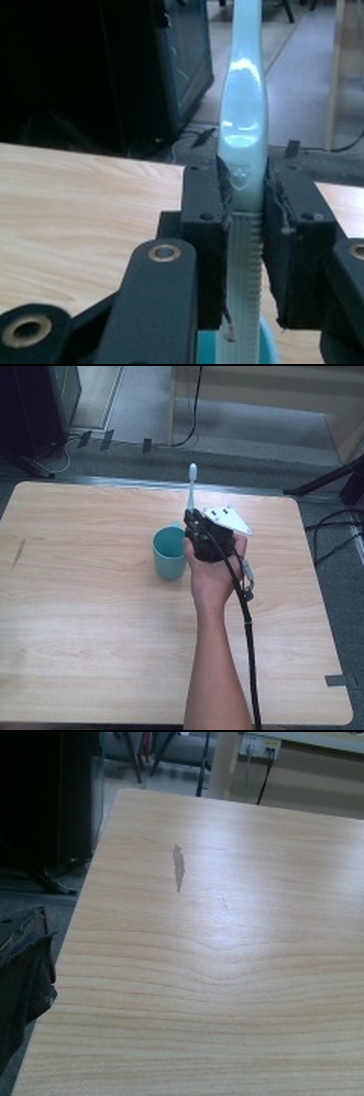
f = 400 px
* **the pale plastic toothbrush at <243, 123> distance to camera (meters):** 0.097
* **farther object (the point at <306, 108> | the point at <167, 57>):** point at <306, 108>
* **estimated depth of the point at <273, 220> (meters):** 0.088
* **closer: the point at <141, 125> or the point at <288, 243>:** point at <288, 243>
* **viewer distance to the point at <8, 167> (meters):** 0.499
* **Euclidean distance the point at <167, 57> to the pale plastic toothbrush at <243, 123> (meters):** 1.456
